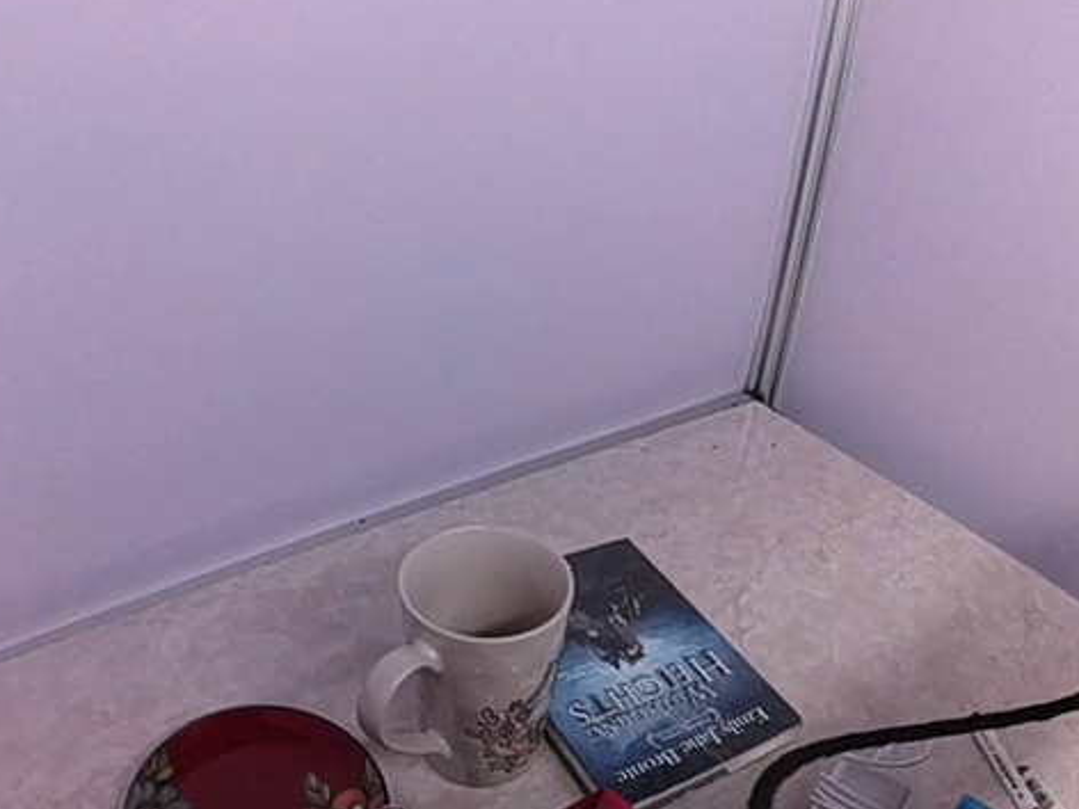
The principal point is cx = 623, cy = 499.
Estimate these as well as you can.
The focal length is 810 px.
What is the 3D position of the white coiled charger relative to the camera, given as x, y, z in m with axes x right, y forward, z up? [0.137, 0.440, -0.177]
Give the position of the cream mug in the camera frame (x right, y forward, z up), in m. [-0.069, 0.381, -0.071]
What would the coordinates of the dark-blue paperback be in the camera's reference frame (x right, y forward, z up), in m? [0.022, 0.522, -0.127]
